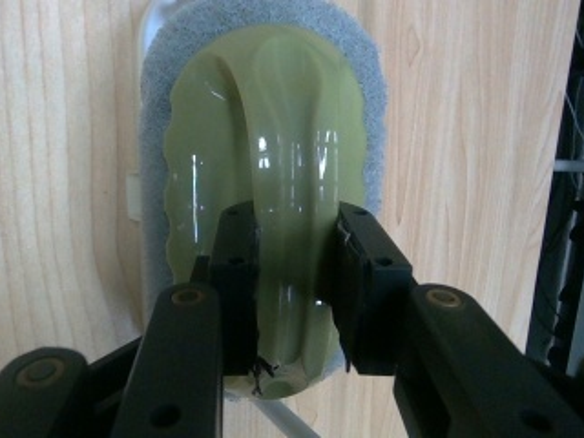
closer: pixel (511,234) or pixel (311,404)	Pixel (311,404)
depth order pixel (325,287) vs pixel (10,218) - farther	Pixel (10,218)
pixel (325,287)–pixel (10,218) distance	0.111 meters
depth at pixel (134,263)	0.156 meters
